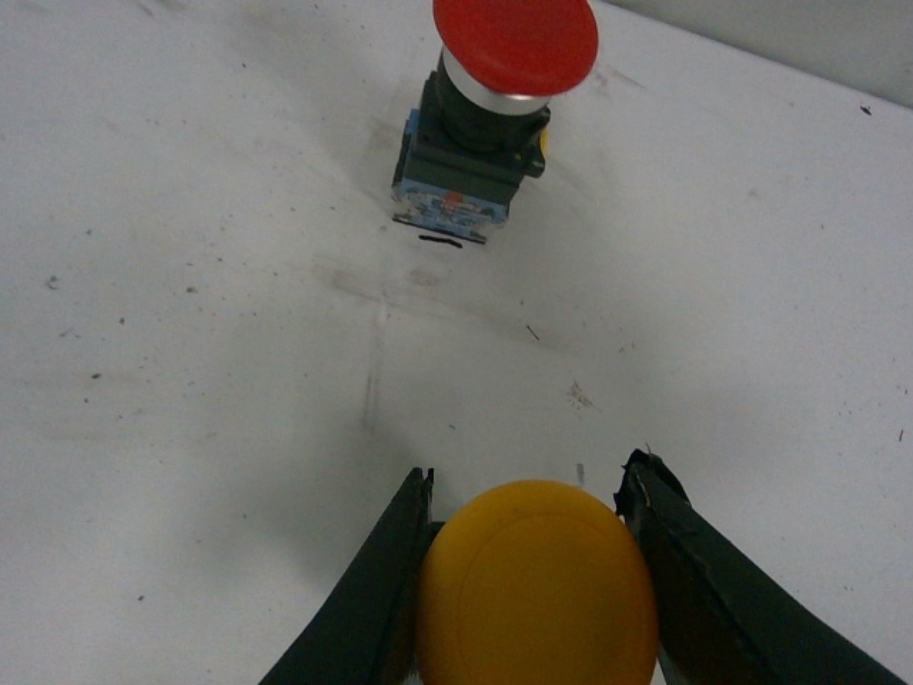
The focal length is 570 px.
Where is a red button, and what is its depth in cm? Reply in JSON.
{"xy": [518, 46], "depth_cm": 12.2}
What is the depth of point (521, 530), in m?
0.083
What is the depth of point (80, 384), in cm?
14.9
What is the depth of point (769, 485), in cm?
19.2
